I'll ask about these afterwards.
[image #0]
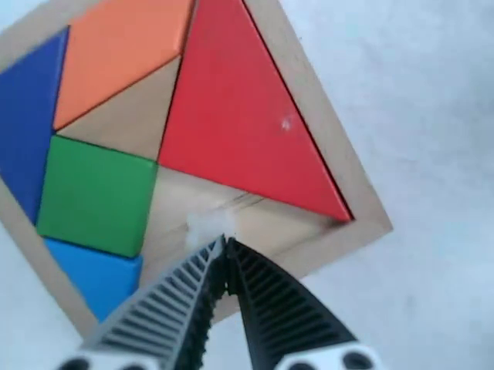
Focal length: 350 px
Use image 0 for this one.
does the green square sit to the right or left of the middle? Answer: left
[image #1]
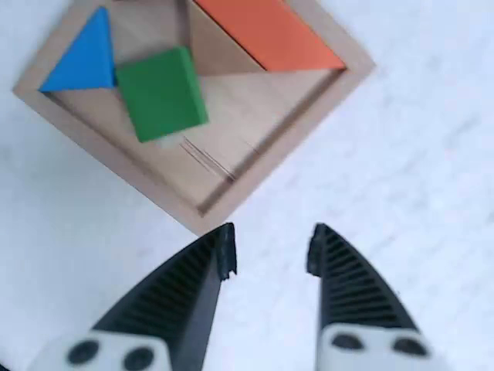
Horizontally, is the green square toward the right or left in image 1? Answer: left
